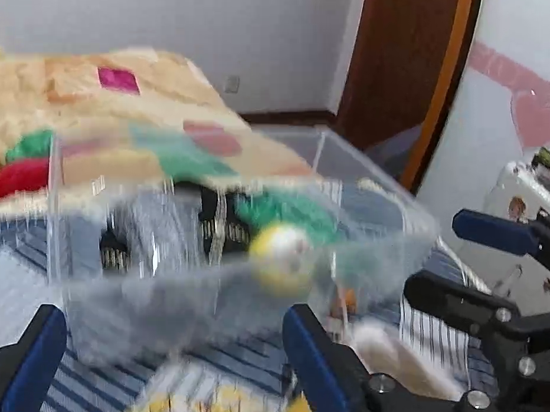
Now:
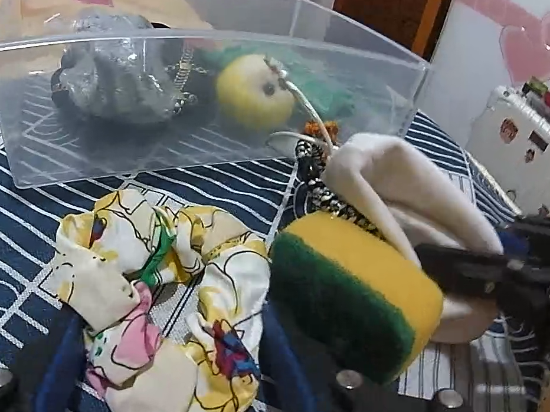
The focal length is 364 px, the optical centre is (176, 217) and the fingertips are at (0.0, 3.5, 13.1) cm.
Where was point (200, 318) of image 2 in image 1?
out of view
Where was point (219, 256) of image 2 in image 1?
out of view
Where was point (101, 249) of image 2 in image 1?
out of view
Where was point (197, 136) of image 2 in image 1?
[231, 306]
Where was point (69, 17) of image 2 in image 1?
[115, 185]
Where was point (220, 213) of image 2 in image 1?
[245, 402]
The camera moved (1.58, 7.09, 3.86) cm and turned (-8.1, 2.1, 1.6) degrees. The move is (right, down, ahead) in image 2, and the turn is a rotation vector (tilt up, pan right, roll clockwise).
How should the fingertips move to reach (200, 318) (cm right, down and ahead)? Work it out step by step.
Match in image 1: out of view, so can't triangulate
Depth: about 11.4 cm
Right of the camera = (x - centre x) * depth / focal length = (200 - 176) * 11.4 / 364 = 0.8 cm
Down from the camera = (y - centre y) * depth / focal length = (318 - 217) * 11.4 / 364 = 3.2 cm
From the fingertips = (right, down, depth) - fingertips = (0.8, 3.2, 11.4) - (0.0, 3.5, 13.1) = (0.8, -0.3, -1.7) cm
Between the fingers? yes
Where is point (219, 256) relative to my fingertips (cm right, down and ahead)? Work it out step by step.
Match in image 1: out of view, so can't triangulate
Depth: about 12.8 cm
Right of the camera = (x - centre x) * depth / focal length = (219 - 176) * 12.8 / 364 = 1.5 cm
Down from the camera = (y - centre y) * depth / focal length = (256 - 217) * 12.8 / 364 = 1.4 cm
From the fingertips = (right, down, depth) - fingertips = (1.5, 1.4, 12.8) - (0.0, 3.5, 13.1) = (1.5, -2.1, -0.3) cm
Between the fingers? no
